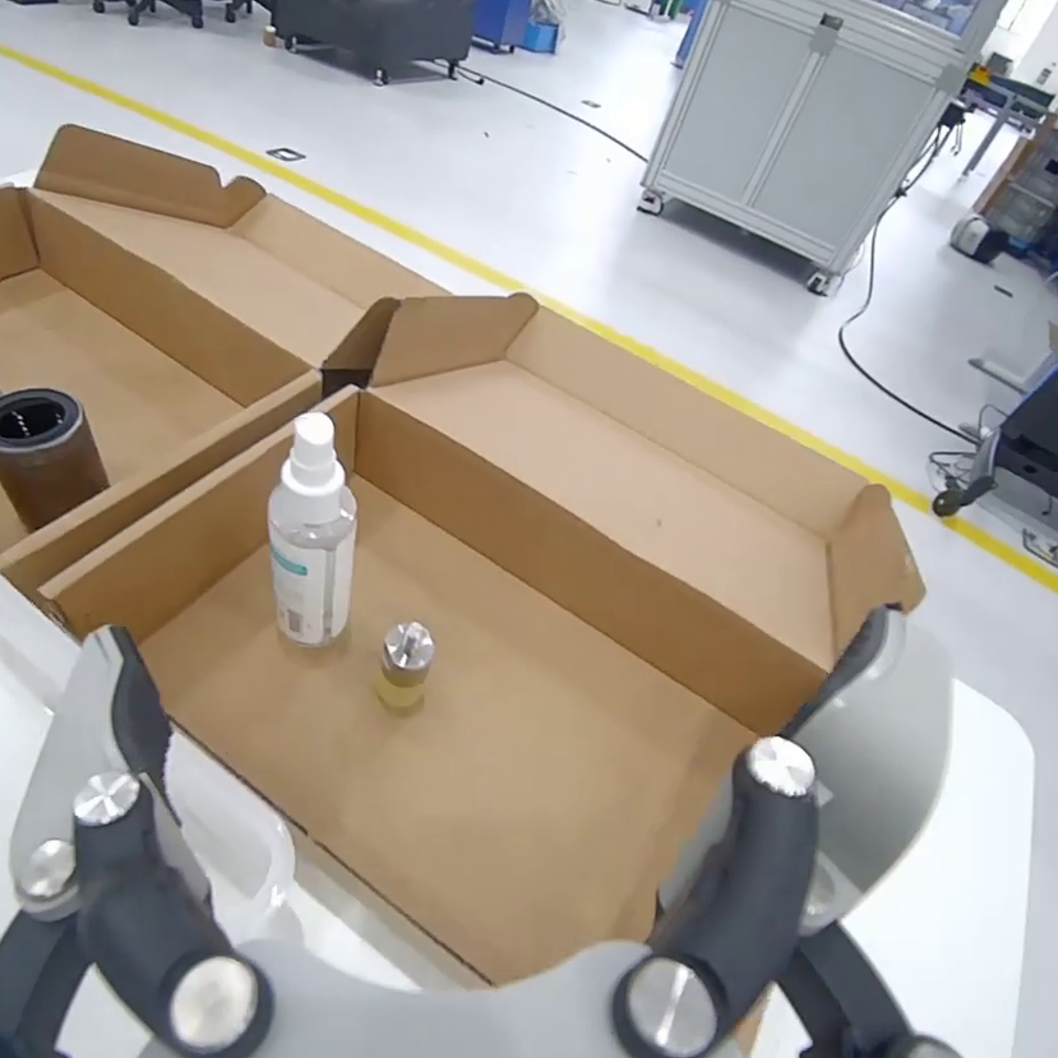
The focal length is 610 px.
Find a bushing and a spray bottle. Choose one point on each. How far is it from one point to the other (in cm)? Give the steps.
Bushing: at (35, 452), depth ≈ 29.7 cm
Spray bottle: at (312, 540), depth ≈ 26.8 cm
Gap across the image ≈ 15.2 cm
Depth gap = 29.7 − 26.8 = 2.9 cm
Total distance = √(gap across the image² + depth gap²) = √(15.2² + 2.9²) = 15.5 cm
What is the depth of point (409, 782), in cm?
30.5
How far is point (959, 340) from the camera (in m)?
2.43
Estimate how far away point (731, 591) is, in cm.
34.0
